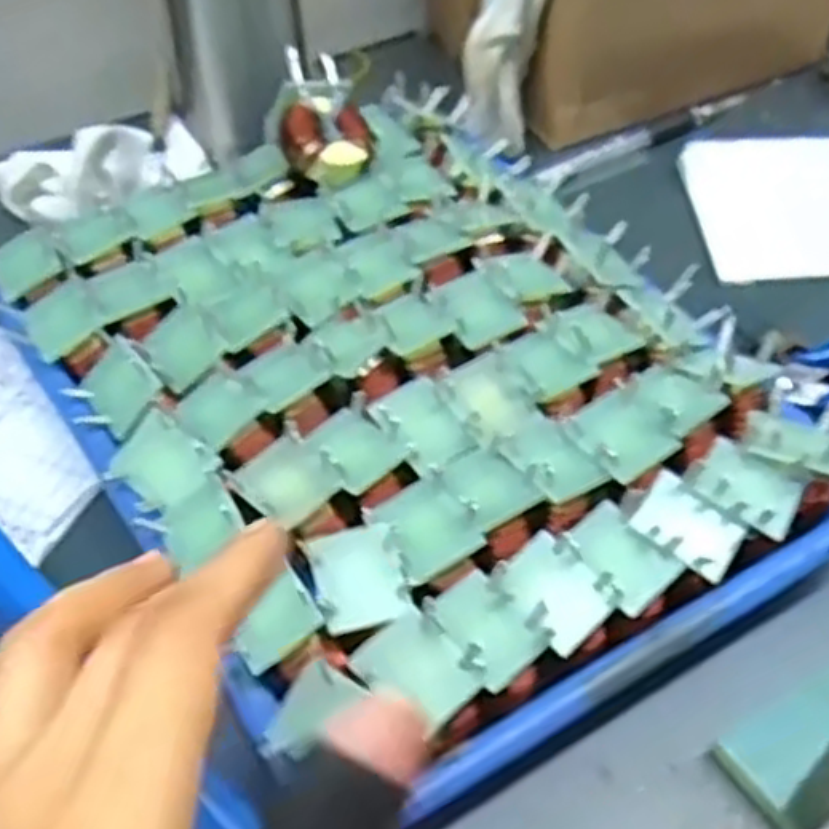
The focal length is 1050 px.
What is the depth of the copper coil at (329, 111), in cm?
47.8
